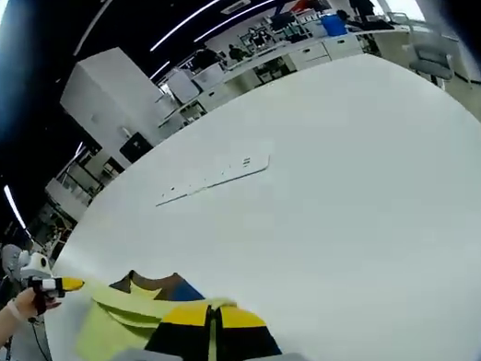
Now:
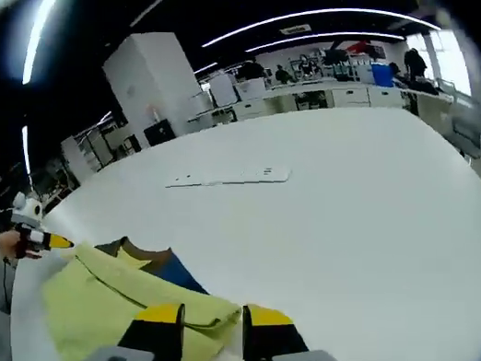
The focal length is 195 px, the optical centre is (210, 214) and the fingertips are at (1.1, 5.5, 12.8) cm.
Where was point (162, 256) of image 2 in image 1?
[171, 282]
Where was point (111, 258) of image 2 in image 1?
[125, 294]
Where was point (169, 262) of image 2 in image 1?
[179, 287]
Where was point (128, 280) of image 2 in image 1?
[148, 312]
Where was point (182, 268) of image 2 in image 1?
[193, 290]
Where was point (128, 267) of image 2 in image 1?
[144, 300]
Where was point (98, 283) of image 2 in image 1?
[122, 321]
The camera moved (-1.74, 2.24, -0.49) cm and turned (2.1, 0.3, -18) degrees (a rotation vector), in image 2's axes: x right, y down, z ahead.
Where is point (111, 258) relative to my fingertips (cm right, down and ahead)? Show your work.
Match in image 1: (125, 294)
Lens distortion: too large to triangulate
Estimated depth ≈ 26.8 cm
Right of the camera ≈ -15.5 cm
Down from the camera ≈ 6.8 cm
From the fingertips = (right, down, depth) − fingertips = (-15.5, 6.8, 26.8) − (1.1, 5.5, 12.8) = (-16.6, 1.3, 14.0) cm
Would closing now pinch that exact spot? no
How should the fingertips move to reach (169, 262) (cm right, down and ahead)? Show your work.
Match in image 1: (179, 287)
Lens distortion: too large to triangulate
Estimated depth ≈ 22.7 cm
Right of the camera ≈ -5.1 cm
Down from the camera ≈ 5.9 cm
From the fingertips = (right, down, depth) − fingertips = (-5.1, 5.9, 22.7) − (1.1, 5.5, 12.8) = (-6.2, 0.4, 9.9) cm
Would closing now pinch that exact spot? no
